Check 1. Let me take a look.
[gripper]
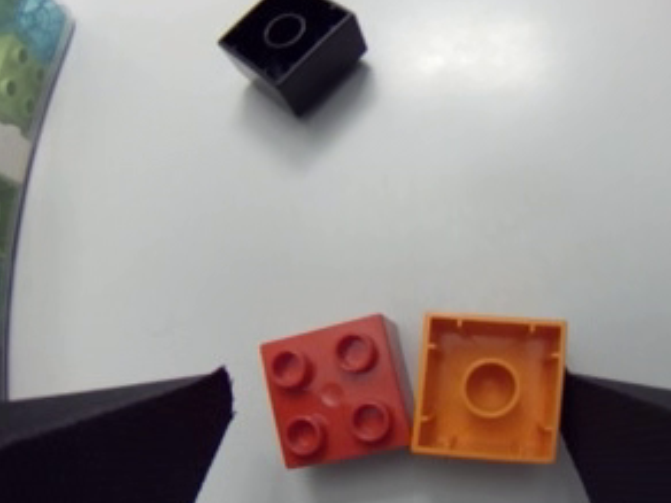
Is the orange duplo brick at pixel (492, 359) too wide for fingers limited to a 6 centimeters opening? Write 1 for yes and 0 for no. 0
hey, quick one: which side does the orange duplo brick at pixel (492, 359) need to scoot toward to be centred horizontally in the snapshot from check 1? Left.
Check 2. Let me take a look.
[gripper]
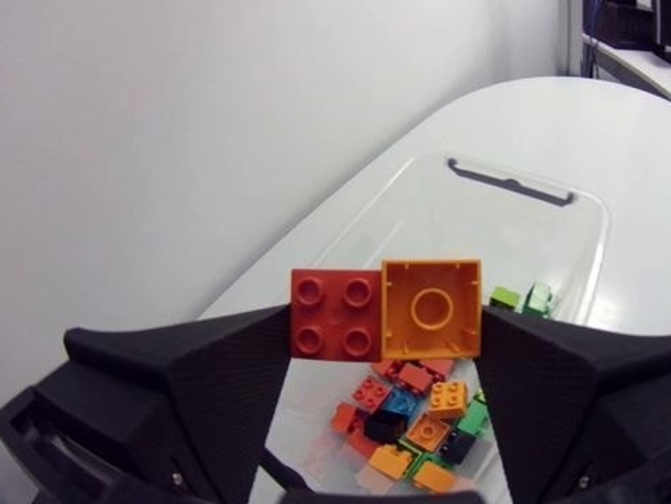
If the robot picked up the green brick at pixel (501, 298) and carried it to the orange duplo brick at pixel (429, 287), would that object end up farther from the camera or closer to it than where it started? Closer.
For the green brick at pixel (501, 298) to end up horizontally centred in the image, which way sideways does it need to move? Left.
